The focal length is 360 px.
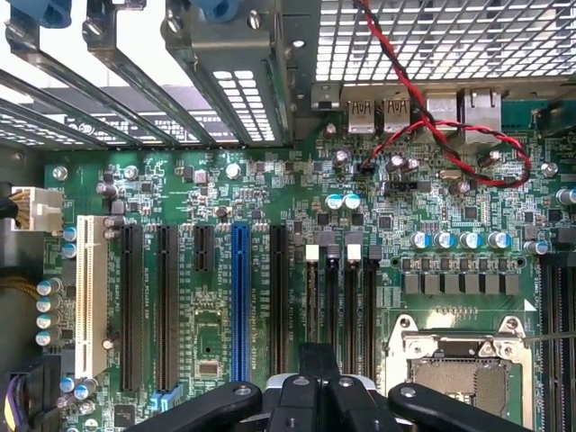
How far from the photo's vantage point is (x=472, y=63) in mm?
141

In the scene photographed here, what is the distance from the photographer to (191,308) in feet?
0.650

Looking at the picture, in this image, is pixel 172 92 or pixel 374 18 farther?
pixel 172 92

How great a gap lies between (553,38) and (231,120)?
121mm

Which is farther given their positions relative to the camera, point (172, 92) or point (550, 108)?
point (550, 108)

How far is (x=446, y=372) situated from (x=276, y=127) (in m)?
0.155

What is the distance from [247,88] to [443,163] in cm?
12.6

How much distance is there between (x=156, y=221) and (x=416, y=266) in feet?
0.480

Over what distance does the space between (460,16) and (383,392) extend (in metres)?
0.177

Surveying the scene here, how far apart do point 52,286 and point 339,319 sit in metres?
0.160

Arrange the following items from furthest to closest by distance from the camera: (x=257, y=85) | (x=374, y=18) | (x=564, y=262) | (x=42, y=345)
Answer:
(x=42, y=345) > (x=564, y=262) > (x=257, y=85) > (x=374, y=18)

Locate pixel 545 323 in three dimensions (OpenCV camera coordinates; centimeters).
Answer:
(13.6, 5.4, 18.4)

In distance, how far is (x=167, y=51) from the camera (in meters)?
0.091

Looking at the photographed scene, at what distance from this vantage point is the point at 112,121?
15.5 cm

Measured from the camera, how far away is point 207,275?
0.198m

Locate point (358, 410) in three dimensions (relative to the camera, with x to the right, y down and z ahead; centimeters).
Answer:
(1.7, 4.4, 8.2)

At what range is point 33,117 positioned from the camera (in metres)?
0.146

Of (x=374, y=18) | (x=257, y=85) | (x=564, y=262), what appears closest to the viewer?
(x=374, y=18)

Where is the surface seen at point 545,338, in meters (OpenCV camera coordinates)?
(0.125, 0.057, 0.169)

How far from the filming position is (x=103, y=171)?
202mm

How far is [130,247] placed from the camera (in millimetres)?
189

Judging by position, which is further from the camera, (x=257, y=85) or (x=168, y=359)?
(x=168, y=359)

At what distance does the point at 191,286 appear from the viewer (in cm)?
19.8
